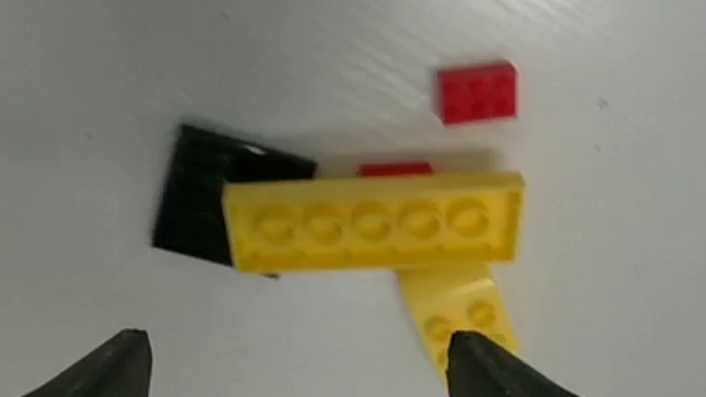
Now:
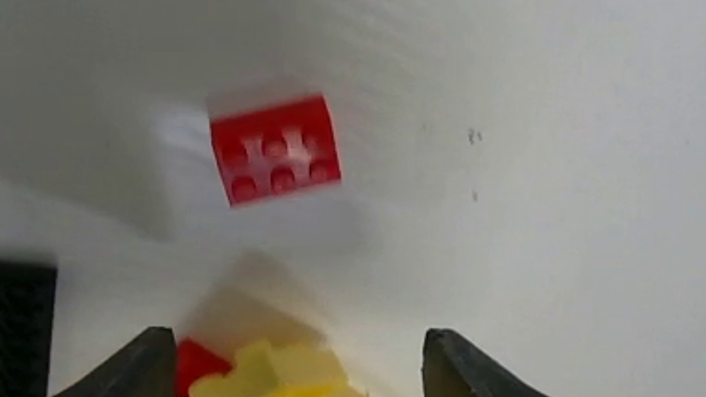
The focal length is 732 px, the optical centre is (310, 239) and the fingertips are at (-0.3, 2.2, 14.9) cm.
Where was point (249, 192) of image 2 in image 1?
[456, 115]
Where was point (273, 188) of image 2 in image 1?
[472, 115]
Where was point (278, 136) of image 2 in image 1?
[480, 84]
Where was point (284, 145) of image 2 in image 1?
[483, 89]
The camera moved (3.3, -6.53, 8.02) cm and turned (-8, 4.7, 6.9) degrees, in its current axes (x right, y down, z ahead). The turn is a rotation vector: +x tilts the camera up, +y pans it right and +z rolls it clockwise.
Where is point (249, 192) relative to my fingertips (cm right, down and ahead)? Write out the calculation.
Match in image 1: (456, 115)
Lens distortion: small
Corrected for the turn = (456, 115) rotated by (8, -4.7, -6.9) degrees = (376, -5)
Disparity in y = -5 − 192 = -197 px
Pixels from centre = -5 − 239 = -244 px
Depth = (focal length × move down − pixels from centre × move ahead) ÷ disparity = (732 × (-6.53) − (-244) × 8.02) ÷ (-197) = (-4779.96 − (-1956.88)) ÷ (-197) = -2823.08 ÷ (-197) = 14.3 cm
Right of the camera = (x − centre x) × depth ÷ focal length = (249 − 310) × 14.3 ÷ 732 = -1.2 cm
Down from the camera = (y − centre y) × depth ÷ focal length = (192 − 239) × 14.3 ÷ 732 = -0.9 cm
From the fingertips = (right, down, depth) − fingertips = (-1.2, -0.9, 14.3) − (-0.3, 2.2, 14.9) = (-0.9, -3.1, -0.6) cm
Between the fingers? no
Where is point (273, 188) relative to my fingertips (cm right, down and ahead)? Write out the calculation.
Match in image 1: (472, 115)
Lens distortion: small
Corrected for the turn = (472, 115) rotated by (8, -4.7, -6.9) degrees = (392, -6)
Disparity in y = -6 − 188 = -194 px
Pixels from centre = -6 − 239 = -245 px
Depth = (focal length × move down − pixels from centre × move ahead) ÷ disparity = (732 × (-6.53) − (-245) × 8.02) ÷ (-194) = (-4779.96 − (-1964.9)) ÷ (-194) = -2815.06 ÷ (-194) = 14.5 cm
Right of the camera = (x − centre x) × depth ÷ focal length = (273 − 310) × 14.5 ÷ 732 = -0.7 cm
Down from the camera = (y − centre y) × depth ÷ focal length = (188 − 239) × 14.5 ÷ 732 = -1.0 cm
From the fingertips = (right, down, depth) − fingertips = (-0.7, -1.0, 14.5) − (-0.3, 2.2, 14.9) = (-0.4, -3.2, -0.4) cm
Between the fingers? no
